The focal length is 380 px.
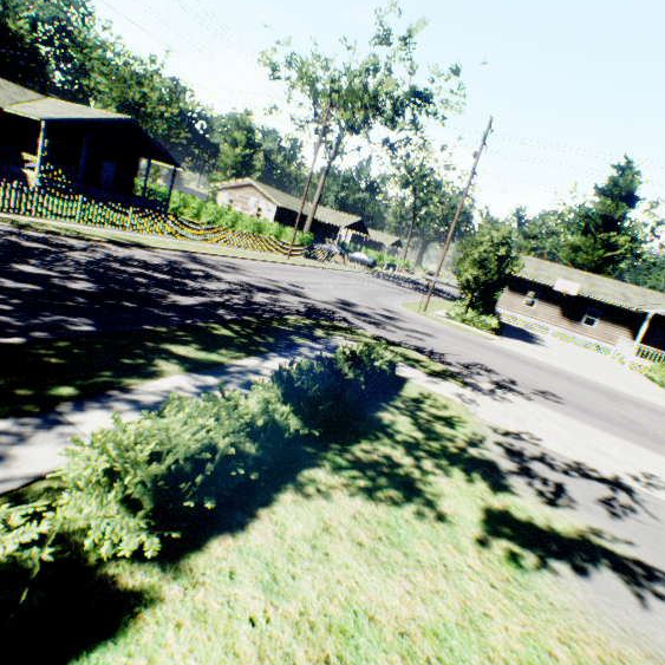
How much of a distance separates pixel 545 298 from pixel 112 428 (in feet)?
118

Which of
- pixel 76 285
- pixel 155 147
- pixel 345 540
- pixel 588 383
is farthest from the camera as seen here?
pixel 155 147

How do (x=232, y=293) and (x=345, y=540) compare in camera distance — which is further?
(x=232, y=293)

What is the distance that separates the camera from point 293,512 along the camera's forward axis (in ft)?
14.5

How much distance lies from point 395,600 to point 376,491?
155cm

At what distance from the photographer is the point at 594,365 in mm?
24212

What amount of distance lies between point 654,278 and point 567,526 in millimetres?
85561

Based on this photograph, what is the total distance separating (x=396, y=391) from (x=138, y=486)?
6598mm

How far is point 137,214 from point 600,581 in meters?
22.8

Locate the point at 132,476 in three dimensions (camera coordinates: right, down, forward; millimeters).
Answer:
(-1707, 1229, 3389)

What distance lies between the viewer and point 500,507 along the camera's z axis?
5665mm

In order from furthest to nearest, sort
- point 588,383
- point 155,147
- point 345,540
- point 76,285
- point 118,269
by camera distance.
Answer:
point 155,147 → point 588,383 → point 118,269 → point 76,285 → point 345,540

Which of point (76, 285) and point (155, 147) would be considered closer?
point (76, 285)

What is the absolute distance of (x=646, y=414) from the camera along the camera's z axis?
14694mm

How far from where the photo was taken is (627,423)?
490 inches

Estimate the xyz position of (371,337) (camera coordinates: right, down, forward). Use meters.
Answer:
(1.38, 0.14, 13.17)

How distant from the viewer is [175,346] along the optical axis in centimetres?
763

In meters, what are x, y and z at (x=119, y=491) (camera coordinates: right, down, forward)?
(-1.79, 1.34, 3.34)

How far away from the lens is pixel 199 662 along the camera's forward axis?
2.82 metres

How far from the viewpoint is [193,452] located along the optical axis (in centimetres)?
389

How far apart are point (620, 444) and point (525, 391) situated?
302cm

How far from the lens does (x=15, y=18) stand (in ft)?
245
